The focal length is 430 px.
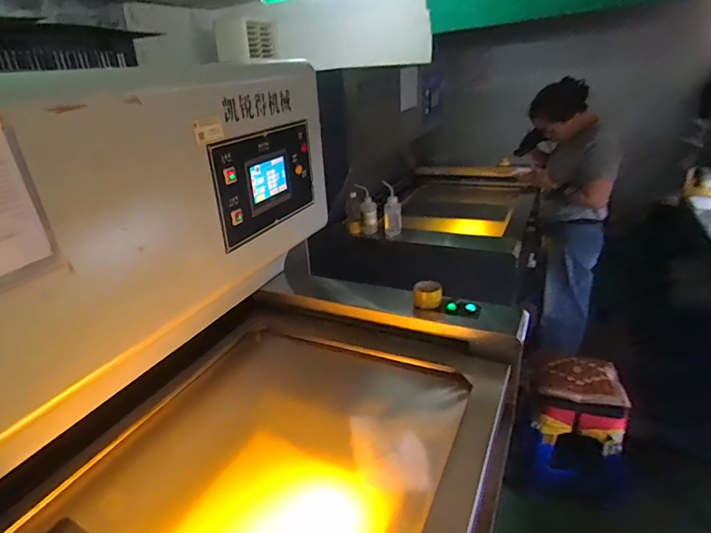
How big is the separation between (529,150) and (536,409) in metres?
1.307

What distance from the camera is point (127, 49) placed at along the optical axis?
4.408 ft

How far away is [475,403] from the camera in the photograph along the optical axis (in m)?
1.128

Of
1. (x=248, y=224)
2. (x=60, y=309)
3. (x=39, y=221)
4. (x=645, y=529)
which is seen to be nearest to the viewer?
(x=39, y=221)

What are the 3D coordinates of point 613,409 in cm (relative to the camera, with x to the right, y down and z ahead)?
(93.4, 52.4, 166.4)

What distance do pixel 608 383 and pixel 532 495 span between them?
0.544m

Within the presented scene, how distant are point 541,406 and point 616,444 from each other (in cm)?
28.9

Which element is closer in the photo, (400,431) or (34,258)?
(34,258)

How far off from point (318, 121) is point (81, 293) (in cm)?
84.2

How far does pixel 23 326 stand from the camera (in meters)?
0.628

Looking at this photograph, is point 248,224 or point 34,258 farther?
point 248,224

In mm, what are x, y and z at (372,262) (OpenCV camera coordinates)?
(78, -21, 2133)

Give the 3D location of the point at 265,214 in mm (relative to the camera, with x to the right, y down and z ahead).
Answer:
(-234, -134, 1088)

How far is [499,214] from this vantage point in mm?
2805

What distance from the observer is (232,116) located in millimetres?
948

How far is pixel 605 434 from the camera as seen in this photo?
1.710 meters

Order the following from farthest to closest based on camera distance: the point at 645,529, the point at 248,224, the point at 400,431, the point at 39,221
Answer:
the point at 645,529 → the point at 400,431 → the point at 248,224 → the point at 39,221

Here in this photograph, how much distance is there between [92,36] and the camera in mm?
1224

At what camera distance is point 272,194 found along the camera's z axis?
1.121 m

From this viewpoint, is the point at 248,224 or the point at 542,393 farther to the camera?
the point at 542,393

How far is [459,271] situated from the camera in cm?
198.1

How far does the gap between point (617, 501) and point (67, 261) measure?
2.016 metres

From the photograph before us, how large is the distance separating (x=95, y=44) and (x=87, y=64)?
6.6 cm
